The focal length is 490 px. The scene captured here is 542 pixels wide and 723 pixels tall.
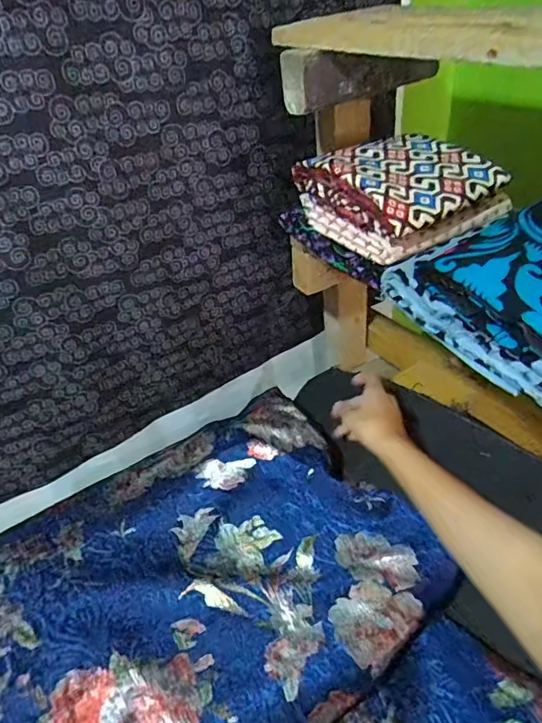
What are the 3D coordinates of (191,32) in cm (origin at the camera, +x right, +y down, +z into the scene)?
(-8.2, -33.7, 50.1)

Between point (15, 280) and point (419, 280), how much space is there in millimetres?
406

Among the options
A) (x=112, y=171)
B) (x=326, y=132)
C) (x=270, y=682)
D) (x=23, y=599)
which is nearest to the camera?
(x=270, y=682)

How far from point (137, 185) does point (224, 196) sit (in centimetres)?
11.6

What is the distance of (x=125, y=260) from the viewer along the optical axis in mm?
575

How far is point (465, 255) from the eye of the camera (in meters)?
0.394

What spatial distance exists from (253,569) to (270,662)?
8.2 centimetres

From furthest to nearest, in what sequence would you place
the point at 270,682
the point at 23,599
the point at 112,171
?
1. the point at 112,171
2. the point at 23,599
3. the point at 270,682

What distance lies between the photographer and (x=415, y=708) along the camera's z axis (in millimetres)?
378

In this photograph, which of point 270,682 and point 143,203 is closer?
point 270,682

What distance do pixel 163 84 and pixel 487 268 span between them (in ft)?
1.234

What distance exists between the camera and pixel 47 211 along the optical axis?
0.500 metres

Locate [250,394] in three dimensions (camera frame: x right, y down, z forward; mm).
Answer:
(-34, 56, 822)

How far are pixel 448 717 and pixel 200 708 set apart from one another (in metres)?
0.187

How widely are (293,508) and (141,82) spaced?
1.495 feet

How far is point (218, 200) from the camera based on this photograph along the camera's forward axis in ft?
2.022

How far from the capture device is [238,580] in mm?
421

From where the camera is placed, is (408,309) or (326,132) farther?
(326,132)

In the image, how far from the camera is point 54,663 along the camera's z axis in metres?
0.380

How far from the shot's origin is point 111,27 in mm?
461

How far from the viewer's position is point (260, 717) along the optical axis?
341 mm

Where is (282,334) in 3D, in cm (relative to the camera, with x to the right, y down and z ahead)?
(1.9, -4.4, 79.6)

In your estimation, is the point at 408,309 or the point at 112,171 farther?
the point at 112,171
